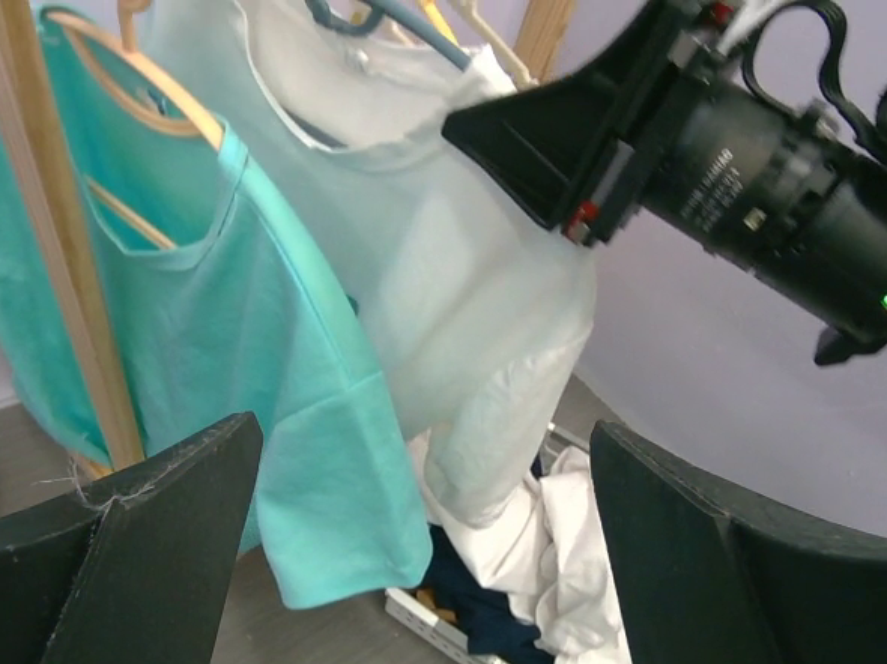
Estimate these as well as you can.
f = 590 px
Were the wooden rod at (0, 26) dragged directly toward the gripper, would it drift left or right in this view? -> right
Which side of the wooden rod at (0, 26) do I nudge, left or right, so it ends up closer to the middle of the image? -> left
